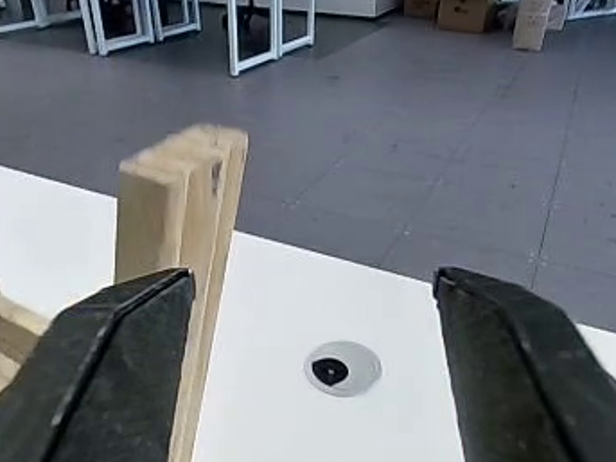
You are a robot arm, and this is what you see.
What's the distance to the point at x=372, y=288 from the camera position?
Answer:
49.9 centimetres from the camera.
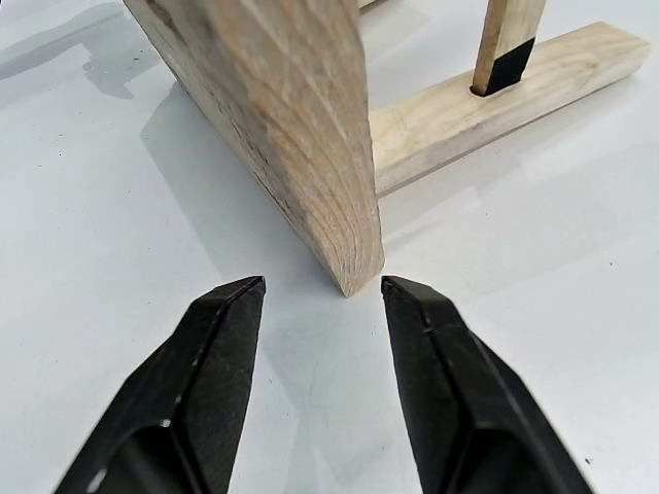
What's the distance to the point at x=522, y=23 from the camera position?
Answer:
14.2 centimetres from the camera.
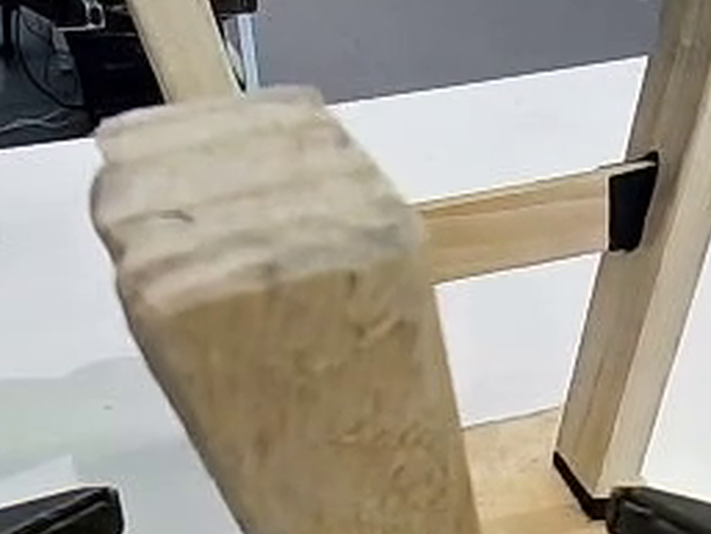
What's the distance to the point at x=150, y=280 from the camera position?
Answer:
6.3 centimetres from the camera.
